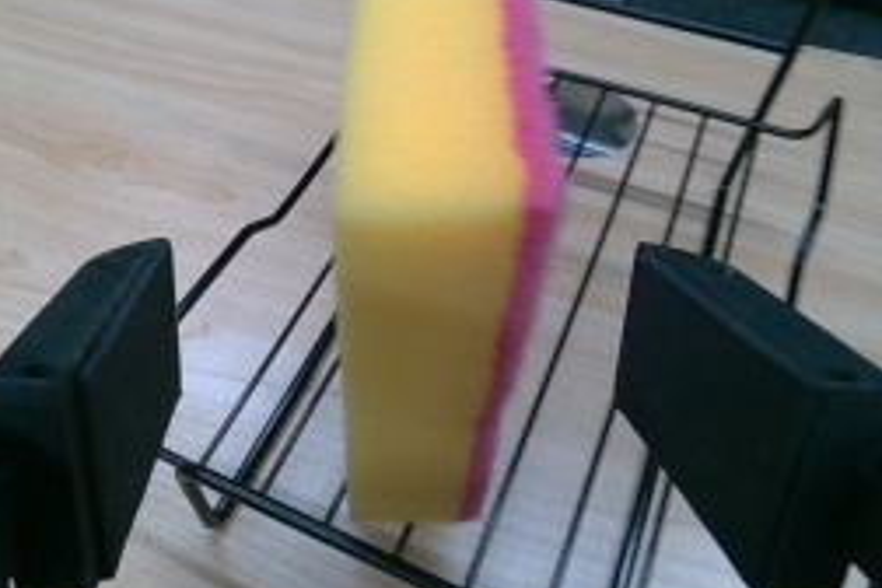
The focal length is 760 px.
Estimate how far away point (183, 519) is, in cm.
21.8
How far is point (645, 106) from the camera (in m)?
0.32
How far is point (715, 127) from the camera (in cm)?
31.2
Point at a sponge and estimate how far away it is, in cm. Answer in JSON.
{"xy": [449, 173], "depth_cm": 9.9}
